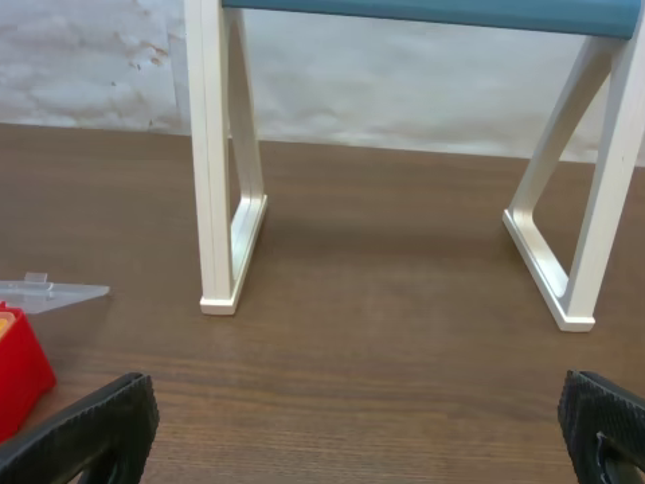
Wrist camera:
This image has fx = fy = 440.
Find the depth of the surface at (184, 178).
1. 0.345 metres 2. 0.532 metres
2
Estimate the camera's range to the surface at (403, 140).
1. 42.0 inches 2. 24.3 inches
2
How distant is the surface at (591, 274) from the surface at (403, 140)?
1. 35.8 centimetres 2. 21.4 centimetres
1
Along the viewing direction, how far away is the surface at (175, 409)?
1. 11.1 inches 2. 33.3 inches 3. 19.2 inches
1
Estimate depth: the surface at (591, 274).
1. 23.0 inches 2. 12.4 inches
2
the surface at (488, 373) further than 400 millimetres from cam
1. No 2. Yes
1
